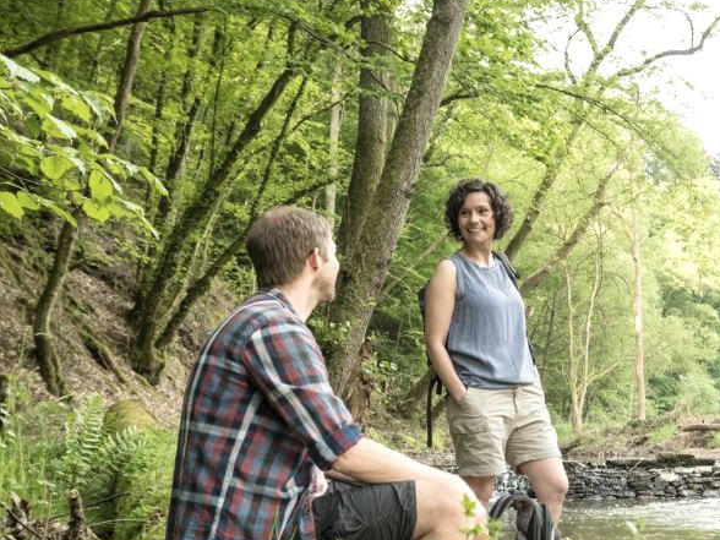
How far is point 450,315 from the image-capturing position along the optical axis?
4.63 meters

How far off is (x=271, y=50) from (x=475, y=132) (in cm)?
304

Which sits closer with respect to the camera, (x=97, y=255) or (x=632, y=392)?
(x=97, y=255)

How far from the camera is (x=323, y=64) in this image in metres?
8.05

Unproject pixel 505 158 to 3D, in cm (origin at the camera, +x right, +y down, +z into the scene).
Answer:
(306, -234, 2210)

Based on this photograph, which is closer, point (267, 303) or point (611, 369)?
point (267, 303)

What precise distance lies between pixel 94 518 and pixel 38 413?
2208 mm

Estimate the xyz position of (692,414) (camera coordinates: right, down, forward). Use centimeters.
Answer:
(942, 412, 2890)

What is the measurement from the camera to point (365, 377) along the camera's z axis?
11255mm

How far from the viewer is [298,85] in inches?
512

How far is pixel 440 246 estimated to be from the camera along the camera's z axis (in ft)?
82.8

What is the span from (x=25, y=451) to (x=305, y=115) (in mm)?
8384

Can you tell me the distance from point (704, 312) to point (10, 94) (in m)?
43.5

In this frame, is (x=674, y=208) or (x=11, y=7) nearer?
(x=11, y=7)

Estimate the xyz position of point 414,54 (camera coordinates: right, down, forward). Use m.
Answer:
(0.51, -1.92, 9.59)

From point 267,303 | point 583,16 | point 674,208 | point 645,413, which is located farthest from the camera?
point 645,413

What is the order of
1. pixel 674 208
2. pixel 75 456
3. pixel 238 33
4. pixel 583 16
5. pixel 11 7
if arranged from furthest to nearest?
pixel 674 208 > pixel 583 16 > pixel 238 33 > pixel 11 7 > pixel 75 456

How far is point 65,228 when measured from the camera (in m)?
9.80

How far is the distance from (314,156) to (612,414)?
84.5 feet

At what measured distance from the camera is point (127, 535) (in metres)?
4.49

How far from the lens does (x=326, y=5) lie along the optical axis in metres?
8.17

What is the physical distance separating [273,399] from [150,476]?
8.02 feet

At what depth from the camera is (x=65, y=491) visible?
5.49 m
